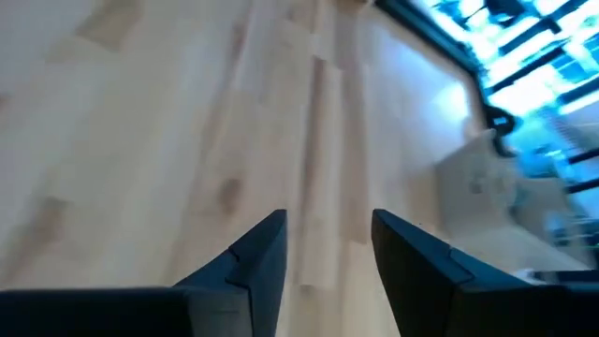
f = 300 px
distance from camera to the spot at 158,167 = 22.7 cm
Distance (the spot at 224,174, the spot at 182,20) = 16.7 cm
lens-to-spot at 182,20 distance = 29.8 cm
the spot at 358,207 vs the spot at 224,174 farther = the spot at 358,207
